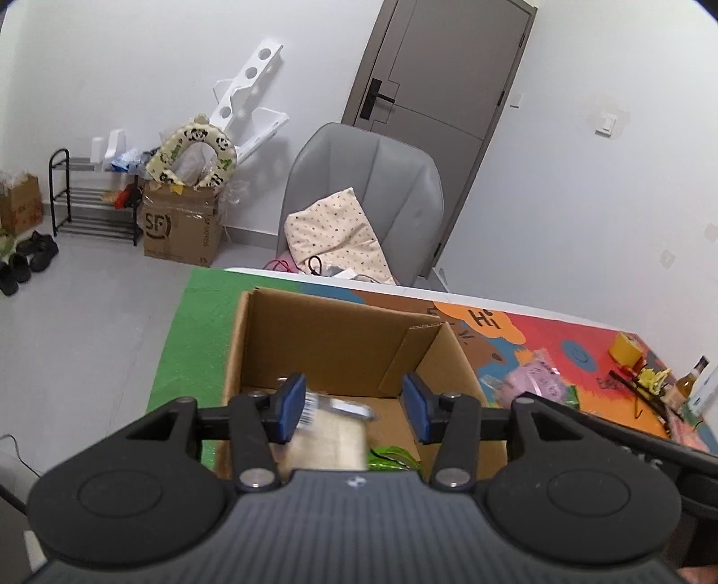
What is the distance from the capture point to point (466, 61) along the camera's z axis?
146.4 cm

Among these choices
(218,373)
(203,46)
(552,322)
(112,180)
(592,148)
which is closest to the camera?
(218,373)

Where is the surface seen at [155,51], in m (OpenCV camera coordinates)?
(-1.040, -1.291, 1.133)

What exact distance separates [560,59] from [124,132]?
7.762 ft

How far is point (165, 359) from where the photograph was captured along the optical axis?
267 mm

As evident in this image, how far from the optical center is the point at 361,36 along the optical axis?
133.0 cm

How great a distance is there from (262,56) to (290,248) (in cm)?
116.9

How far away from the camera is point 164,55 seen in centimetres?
116.2

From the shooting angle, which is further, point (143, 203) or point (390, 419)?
point (143, 203)

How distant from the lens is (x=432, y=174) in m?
0.96

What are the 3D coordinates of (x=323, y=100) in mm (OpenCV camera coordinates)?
(-165, -1043, 1519)

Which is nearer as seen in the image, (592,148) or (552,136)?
(592,148)

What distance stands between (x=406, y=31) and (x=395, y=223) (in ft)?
4.06

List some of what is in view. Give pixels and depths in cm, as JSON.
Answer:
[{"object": "grey chair", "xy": [366, 189], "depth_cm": 99.7}, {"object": "floor carton", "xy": [182, 227], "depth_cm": 144.6}]

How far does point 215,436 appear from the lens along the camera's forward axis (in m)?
0.09

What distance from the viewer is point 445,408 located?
0.335ft

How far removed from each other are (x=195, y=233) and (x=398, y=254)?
3.398 ft

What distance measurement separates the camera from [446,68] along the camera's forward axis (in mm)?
1484
